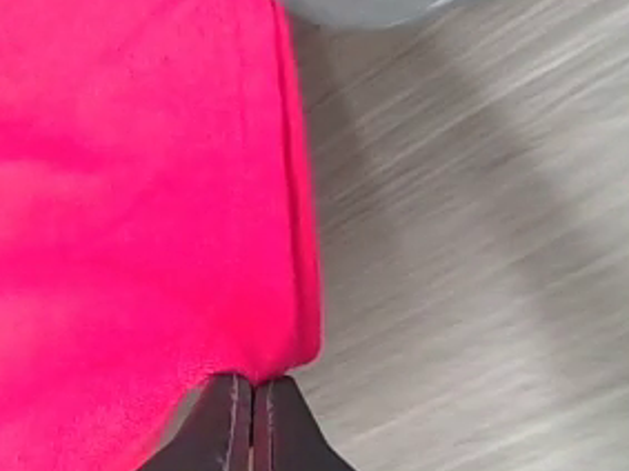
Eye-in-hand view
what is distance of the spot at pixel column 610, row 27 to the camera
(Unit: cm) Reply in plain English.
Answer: Seen from the camera, the spot at pixel column 610, row 27 lies at a depth of 28.4 centimeters.
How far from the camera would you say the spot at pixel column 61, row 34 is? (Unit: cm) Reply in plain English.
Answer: In camera coordinates, the spot at pixel column 61, row 34 has a depth of 36.7 centimeters.
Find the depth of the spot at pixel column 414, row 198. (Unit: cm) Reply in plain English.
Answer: In camera coordinates, the spot at pixel column 414, row 198 has a depth of 31.0 centimeters.
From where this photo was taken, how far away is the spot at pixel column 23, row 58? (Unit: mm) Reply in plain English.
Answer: From the lens, the spot at pixel column 23, row 58 is about 375 millimeters away.
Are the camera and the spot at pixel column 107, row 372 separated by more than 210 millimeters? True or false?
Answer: true
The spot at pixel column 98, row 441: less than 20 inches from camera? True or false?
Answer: true
